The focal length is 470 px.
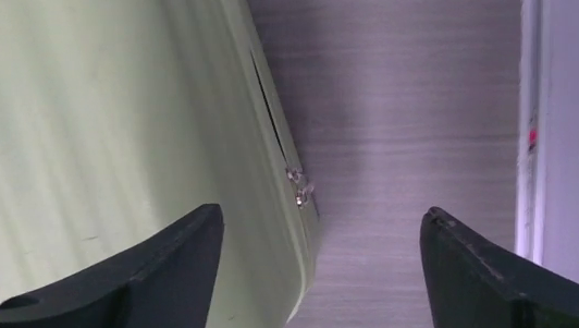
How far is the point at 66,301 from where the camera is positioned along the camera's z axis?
0.075m

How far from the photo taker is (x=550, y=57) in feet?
1.317

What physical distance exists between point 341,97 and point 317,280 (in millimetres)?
181

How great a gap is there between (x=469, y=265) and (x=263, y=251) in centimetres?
17.6

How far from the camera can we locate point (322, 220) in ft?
1.500

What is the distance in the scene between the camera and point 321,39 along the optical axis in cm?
43.4

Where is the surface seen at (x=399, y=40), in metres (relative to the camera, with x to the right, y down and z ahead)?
(0.102, -0.112, 0.421)

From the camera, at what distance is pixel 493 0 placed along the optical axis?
1.318 feet

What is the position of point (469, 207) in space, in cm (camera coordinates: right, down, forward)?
(16.9, 4.1, 43.0)

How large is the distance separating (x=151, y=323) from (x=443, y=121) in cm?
37.9

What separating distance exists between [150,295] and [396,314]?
1.335 ft

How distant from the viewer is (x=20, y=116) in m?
0.218

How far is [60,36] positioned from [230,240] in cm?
11.8

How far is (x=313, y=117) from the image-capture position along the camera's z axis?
0.445 metres

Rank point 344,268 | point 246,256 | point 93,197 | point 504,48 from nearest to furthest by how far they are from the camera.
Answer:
point 93,197
point 246,256
point 504,48
point 344,268

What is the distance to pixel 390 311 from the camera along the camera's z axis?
45.7 centimetres

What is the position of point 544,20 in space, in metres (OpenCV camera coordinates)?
(0.229, -0.129, 0.400)

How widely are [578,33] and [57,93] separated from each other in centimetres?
36.2

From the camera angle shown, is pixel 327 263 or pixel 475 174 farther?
pixel 327 263

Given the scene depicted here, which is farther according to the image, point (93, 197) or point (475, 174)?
point (475, 174)

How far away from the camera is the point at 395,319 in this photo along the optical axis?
0.457 m

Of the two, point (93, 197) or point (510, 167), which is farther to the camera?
point (510, 167)

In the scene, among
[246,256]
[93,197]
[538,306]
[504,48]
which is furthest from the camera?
[504,48]
